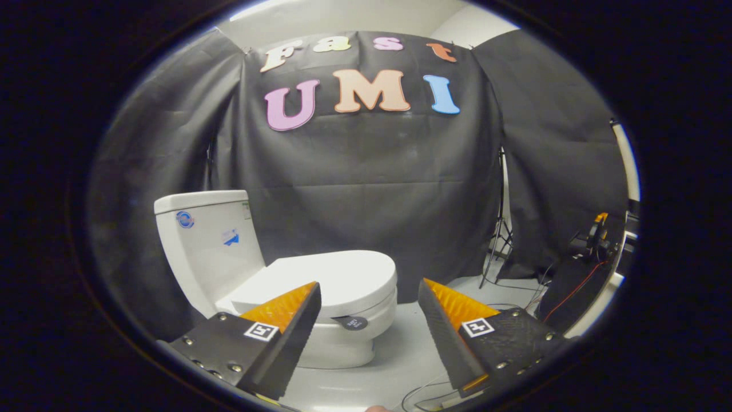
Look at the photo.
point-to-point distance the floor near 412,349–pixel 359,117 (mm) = 1205
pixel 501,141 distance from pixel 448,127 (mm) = 357
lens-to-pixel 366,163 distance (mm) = 809
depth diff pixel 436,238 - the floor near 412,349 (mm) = 288
